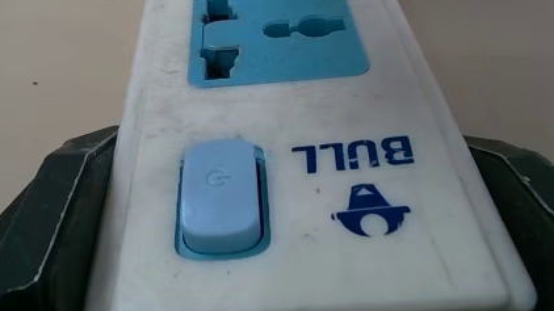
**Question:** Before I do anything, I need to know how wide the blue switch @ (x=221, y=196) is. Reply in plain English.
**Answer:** It measures about 1.0 cm.

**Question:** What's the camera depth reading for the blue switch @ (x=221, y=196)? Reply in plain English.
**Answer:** The blue switch @ (x=221, y=196) sits about 6.8 cm away.

